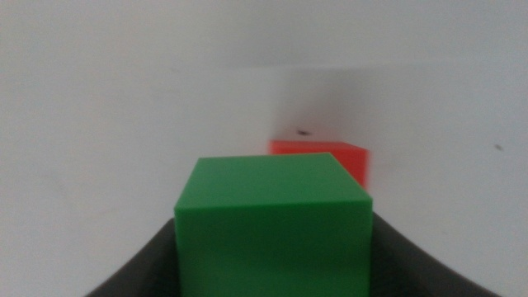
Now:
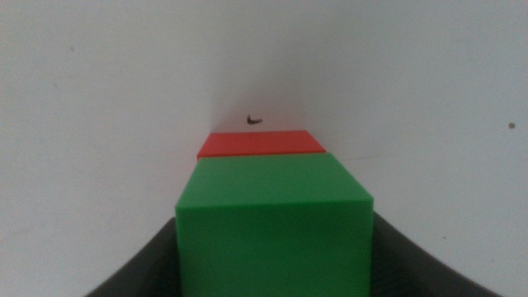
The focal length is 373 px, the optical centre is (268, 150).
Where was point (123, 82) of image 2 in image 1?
[209, 97]
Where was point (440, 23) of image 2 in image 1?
[446, 68]
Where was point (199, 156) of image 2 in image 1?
[277, 151]
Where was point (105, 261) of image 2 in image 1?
hidden
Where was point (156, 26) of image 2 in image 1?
[238, 58]
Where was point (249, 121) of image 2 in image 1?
[302, 133]
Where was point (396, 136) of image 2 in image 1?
[412, 150]
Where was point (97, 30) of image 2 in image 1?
[194, 58]
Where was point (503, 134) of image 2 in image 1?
[492, 153]
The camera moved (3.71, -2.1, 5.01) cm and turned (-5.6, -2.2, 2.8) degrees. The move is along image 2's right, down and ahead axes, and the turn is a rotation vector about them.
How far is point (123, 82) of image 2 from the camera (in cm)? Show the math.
In image 1: (209, 97)
Lens distortion: small
Without the rotation = (209, 97) rotated by (5.6, 2.2, -2.8) degrees = (219, 62)
Shift in x = 219 - 123 = 96 px
Pixels from centre = 219 - 268 = -49 px
Depth = (focal length * move right - pixels from centre * move ahead) / shift = (373 * 3.71 - (-49) * 5.01) / 96 = (1383.83 - (-245.49)) / 96 = 1629.32 / 96 = 17.0 cm
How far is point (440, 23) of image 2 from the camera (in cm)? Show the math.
In image 1: (446, 68)
Lens distortion: small
Without the rotation = (446, 68) rotated by (5.6, 2.2, -2.8) degrees = (464, 17)
Shift in x = 464 - 440 = 24 px
Pixels from centre = 464 - 268 = 196 px
Depth = (focal length * move right - pixels from centre * move ahead) / shift = (373 * 3.71 - 196 * 5.01) / 24 = (1383.83 - 981.96) / 24 = 401.87 / 24 = 16.7 cm
